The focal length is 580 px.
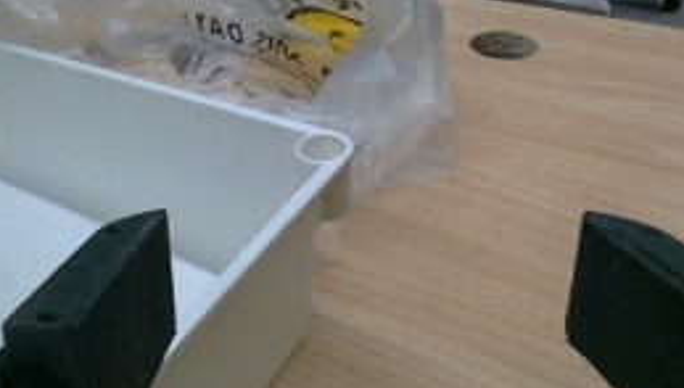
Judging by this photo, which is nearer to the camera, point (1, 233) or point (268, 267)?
point (268, 267)

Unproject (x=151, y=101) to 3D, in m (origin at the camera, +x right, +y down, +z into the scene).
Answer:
(-0.076, -0.037, 0.227)

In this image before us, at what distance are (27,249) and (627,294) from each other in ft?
0.868

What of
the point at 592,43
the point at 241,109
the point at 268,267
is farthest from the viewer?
the point at 592,43

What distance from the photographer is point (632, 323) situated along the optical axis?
0.083 m

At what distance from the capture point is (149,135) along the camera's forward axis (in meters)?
0.236

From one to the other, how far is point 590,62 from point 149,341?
15.58 inches

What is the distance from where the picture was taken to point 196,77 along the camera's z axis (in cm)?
39.5

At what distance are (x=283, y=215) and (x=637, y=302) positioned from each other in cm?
10.0

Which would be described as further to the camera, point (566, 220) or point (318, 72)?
point (318, 72)

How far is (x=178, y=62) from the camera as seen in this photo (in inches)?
16.28

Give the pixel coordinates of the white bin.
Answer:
(265, 175)

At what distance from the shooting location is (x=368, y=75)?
25.4 centimetres

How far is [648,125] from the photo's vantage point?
1.129ft

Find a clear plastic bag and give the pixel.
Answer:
(199, 11)

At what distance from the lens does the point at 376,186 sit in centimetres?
29.8

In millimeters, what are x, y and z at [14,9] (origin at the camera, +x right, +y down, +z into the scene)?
(-168, -95, 290)

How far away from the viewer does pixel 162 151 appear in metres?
0.236

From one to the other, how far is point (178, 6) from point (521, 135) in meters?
0.253
